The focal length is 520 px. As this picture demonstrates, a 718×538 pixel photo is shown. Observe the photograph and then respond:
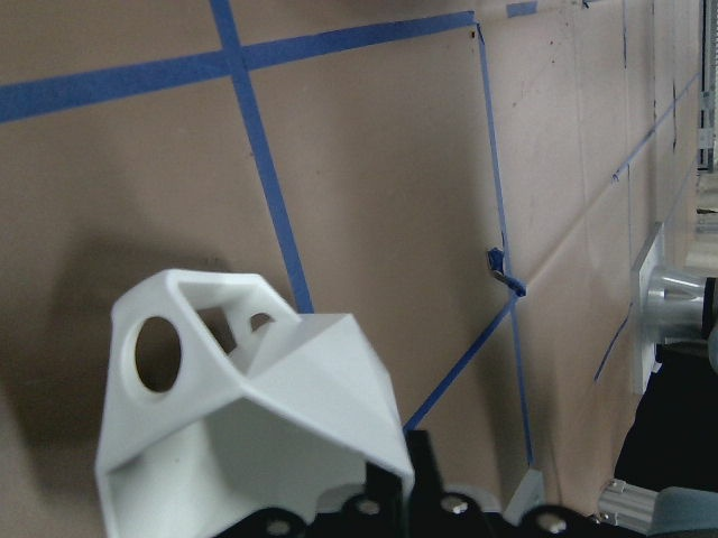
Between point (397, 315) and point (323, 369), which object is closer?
point (323, 369)

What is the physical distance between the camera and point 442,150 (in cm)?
35.3

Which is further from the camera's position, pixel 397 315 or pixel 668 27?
pixel 668 27

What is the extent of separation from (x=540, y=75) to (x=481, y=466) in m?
0.360

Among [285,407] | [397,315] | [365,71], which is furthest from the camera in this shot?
[397,315]

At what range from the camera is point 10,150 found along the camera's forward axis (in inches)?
5.97

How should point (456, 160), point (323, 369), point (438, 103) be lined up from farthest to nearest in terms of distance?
1. point (456, 160)
2. point (438, 103)
3. point (323, 369)

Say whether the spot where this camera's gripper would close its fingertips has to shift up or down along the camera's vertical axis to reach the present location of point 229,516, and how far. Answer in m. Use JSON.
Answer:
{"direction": "down", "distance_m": 0.039}

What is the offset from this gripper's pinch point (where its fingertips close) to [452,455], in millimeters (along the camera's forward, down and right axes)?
(233, 84, 56)

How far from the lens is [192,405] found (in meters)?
0.151

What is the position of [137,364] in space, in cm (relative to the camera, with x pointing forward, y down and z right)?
(19.2, 3.6, -8.4)

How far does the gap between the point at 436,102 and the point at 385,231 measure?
102 millimetres

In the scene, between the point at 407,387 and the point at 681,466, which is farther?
the point at 681,466

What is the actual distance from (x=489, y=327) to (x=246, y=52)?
0.984ft

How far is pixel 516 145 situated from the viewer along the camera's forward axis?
1.492 ft

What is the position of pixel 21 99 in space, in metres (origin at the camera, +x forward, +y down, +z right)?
(0.153, -0.050, -0.102)

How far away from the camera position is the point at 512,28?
431 mm

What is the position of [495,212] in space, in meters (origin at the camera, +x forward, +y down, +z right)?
(0.427, -0.046, 0.108)

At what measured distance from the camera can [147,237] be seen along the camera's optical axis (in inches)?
7.39

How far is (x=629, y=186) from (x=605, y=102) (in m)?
0.210

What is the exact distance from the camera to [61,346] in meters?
0.167

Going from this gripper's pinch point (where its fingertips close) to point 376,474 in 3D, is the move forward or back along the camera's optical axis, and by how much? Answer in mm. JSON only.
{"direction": "back", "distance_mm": 30}

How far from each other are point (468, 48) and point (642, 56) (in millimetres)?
652

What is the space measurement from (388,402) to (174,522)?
0.289 feet

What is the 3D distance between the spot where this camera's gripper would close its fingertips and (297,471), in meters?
0.061

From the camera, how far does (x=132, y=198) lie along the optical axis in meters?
0.182

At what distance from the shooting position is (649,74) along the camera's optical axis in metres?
0.914
